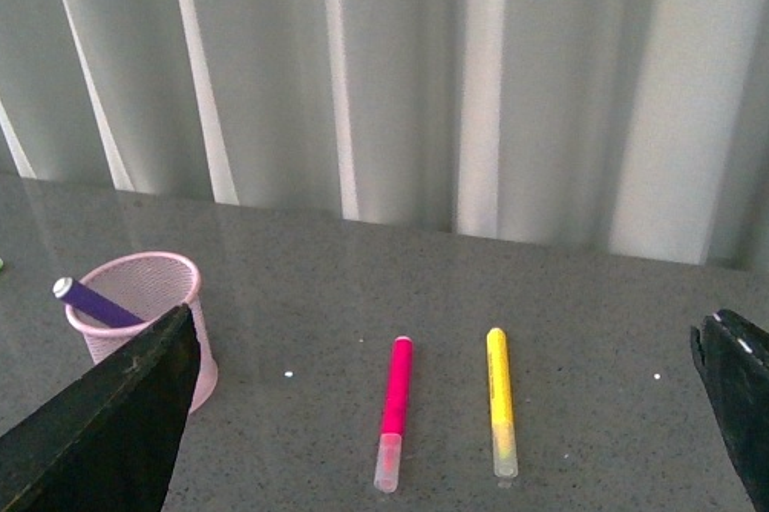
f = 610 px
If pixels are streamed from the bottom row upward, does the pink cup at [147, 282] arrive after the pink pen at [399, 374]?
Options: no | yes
yes

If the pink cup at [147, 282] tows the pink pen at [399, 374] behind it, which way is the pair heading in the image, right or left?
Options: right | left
left

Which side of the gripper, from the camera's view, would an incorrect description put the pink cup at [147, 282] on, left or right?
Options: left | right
right

